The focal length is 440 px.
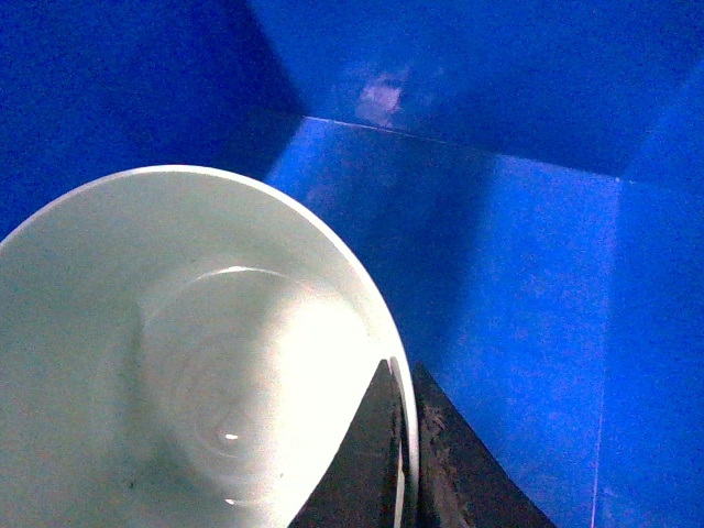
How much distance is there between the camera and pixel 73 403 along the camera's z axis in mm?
127

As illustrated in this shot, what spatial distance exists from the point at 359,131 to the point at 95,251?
11.52 inches

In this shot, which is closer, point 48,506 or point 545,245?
point 48,506

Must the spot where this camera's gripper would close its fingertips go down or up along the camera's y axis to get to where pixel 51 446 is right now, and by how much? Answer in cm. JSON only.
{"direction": "down", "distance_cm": 2.6}

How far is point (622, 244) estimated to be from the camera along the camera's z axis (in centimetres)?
29.6

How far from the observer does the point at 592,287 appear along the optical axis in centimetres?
28.8

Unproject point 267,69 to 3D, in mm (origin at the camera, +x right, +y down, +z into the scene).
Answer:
(-78, -169, 365)

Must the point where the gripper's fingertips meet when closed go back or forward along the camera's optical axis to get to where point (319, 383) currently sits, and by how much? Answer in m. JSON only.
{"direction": "forward", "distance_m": 0.022}

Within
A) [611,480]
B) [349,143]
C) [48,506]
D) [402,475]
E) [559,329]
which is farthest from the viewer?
[349,143]

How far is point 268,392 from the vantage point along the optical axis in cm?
12.9

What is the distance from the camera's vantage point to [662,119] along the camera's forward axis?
288mm

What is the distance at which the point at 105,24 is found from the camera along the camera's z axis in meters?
0.24

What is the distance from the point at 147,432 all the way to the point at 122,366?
21mm

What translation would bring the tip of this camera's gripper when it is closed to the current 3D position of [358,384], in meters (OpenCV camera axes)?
(-0.010, 0.007, 0.015)

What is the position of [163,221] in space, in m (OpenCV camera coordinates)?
(-0.052, -0.013, 0.114)

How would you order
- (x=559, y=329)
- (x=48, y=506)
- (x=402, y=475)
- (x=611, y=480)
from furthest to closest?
(x=559, y=329) → (x=611, y=480) → (x=48, y=506) → (x=402, y=475)

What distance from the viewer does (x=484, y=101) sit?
1.076 ft

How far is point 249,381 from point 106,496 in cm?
5.1

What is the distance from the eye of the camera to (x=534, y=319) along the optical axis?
27.9cm

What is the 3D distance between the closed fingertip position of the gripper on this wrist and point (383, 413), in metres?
0.02

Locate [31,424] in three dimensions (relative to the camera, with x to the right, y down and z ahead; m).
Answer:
(-0.091, 0.042, 0.120)

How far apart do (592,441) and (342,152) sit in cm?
26.9

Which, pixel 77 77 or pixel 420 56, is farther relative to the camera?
pixel 420 56

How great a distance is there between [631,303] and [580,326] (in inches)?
1.25

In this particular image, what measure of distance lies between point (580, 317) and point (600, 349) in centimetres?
2.2

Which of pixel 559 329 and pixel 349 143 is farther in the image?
pixel 349 143

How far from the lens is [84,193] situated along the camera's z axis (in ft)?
0.33
